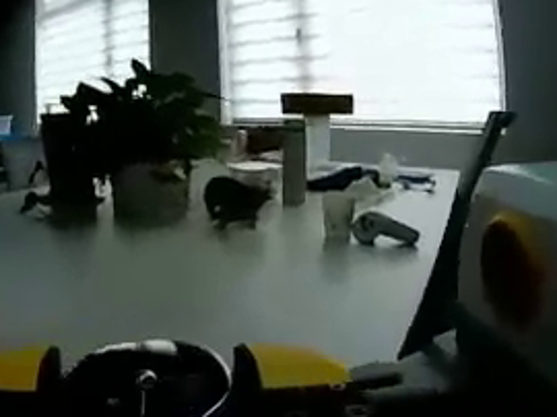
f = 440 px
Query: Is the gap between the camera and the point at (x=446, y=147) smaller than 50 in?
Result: No
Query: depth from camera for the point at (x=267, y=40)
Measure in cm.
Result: 250.3 cm
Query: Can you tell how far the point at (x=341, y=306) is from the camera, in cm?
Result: 55.3 cm
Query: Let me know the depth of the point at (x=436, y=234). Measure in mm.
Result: 866 mm
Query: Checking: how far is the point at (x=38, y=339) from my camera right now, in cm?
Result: 40.9 cm
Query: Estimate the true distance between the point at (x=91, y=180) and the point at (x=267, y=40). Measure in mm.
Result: 1778 mm
